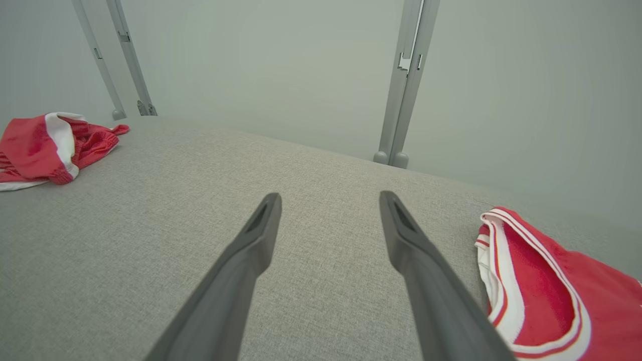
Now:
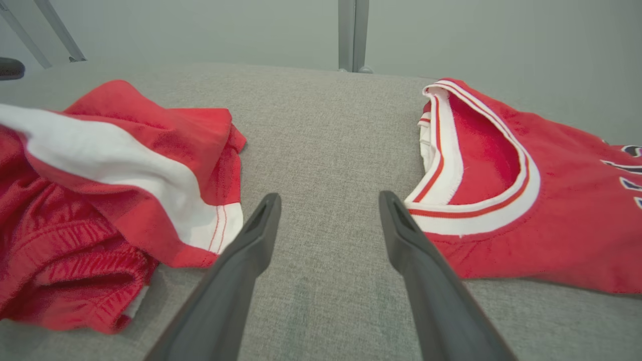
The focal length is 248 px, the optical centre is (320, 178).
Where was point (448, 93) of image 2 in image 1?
[503, 222]
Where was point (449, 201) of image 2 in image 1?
[516, 339]
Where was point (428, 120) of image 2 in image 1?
[486, 244]
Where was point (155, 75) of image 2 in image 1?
[231, 148]
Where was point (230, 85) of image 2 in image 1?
[299, 171]
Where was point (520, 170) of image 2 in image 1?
[575, 315]
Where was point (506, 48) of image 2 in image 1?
[538, 156]
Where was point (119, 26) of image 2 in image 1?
[190, 86]
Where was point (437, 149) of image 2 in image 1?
[498, 279]
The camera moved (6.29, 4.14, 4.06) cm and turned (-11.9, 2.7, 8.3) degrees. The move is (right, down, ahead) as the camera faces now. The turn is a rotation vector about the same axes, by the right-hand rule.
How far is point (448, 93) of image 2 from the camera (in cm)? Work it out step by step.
Same point in image 1: (503, 222)
Lens distortion: small
With the camera's turn undone = (503, 222) rotated by (11.9, -2.7, -8.3) degrees = (485, 145)
Disparity in y = 145 - 93 = 52 px
Pixels from centre = 145 - 178 = -33 px
Depth = (focal length × move down - pixels from centre × move ahead) / disparity = (248 × 4.14 - (-33) × 4.06) / 52 = (1026.72 - (-133.98)) / 52 = 1160.7 / 52 = 22.3 cm
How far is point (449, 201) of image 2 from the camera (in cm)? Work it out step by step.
Same point in image 1: (516, 339)
Lens distortion: too large to triangulate
Depth by eye ≈ 15.1 cm
